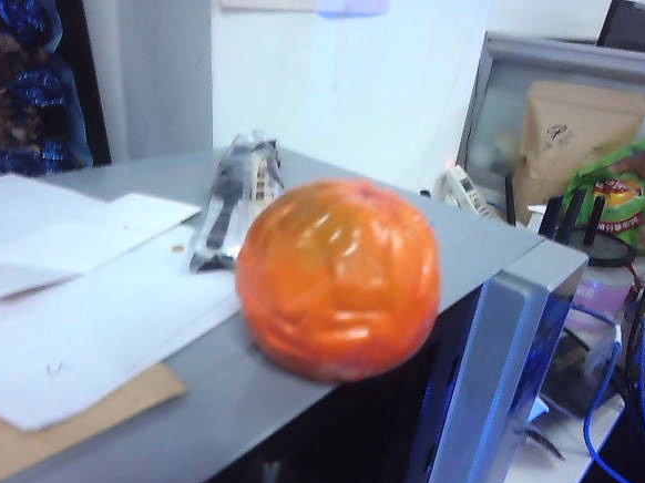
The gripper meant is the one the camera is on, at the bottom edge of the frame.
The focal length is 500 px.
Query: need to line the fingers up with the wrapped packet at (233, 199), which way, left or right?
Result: Easy: left.
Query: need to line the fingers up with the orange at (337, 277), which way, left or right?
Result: Easy: right.
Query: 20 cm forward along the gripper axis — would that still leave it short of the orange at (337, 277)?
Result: No
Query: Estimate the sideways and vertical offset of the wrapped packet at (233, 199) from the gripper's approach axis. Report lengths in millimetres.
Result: It's 52 mm to the left and 46 mm down.
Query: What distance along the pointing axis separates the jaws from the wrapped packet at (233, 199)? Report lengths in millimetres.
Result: The wrapped packet at (233, 199): 254 mm.
